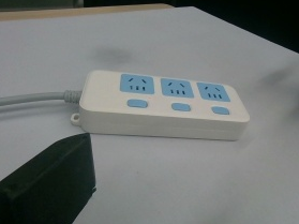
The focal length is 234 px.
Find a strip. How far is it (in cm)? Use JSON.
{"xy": [165, 105], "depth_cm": 22.4}
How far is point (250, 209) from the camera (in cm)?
19.0
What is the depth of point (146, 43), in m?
0.394
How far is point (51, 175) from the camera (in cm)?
6.4
